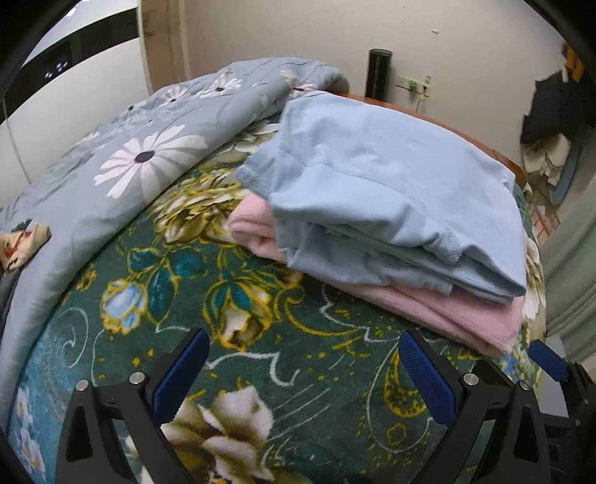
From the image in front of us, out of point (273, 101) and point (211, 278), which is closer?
point (211, 278)

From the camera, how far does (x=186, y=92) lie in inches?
20.97

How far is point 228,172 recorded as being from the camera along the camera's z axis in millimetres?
316

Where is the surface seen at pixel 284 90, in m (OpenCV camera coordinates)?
(-0.039, -0.396, 0.429)

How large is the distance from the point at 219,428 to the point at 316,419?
7.3cm

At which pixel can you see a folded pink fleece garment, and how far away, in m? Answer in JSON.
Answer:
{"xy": [458, 317], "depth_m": 0.144}

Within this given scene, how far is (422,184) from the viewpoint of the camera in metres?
0.154

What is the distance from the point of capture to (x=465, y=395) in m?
0.054

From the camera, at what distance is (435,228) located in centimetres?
13.1

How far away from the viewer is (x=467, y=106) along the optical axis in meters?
0.818

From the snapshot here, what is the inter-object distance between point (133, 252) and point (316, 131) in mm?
248

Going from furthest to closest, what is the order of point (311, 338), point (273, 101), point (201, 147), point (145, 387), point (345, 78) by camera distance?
point (345, 78), point (273, 101), point (201, 147), point (311, 338), point (145, 387)

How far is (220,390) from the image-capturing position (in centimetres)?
14.8

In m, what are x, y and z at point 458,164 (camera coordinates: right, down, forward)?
(0.144, -0.087, 0.160)

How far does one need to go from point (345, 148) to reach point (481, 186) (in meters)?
0.135

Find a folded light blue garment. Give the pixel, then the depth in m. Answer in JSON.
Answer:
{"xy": [376, 194], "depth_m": 0.145}

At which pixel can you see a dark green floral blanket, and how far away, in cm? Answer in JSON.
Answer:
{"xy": [209, 298], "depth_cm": 19.5}

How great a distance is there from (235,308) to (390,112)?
0.236 m

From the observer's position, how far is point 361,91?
1085 mm

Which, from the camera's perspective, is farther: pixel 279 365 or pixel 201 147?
pixel 201 147

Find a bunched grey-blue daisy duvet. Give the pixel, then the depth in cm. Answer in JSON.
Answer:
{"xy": [142, 149], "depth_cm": 28.9}
